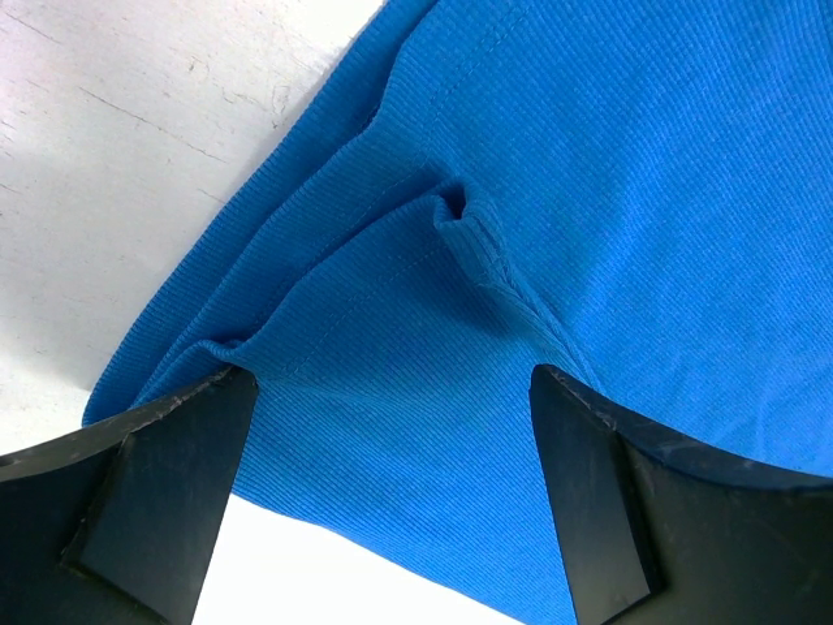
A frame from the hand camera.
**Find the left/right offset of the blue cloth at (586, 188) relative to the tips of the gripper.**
56 mm to the right

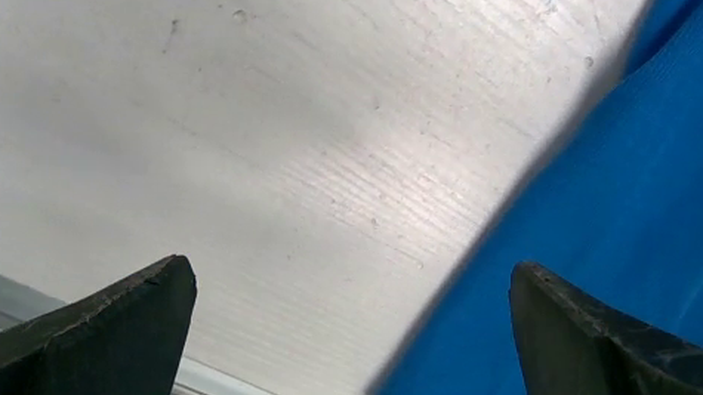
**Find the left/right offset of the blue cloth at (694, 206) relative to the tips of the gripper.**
137 mm to the right

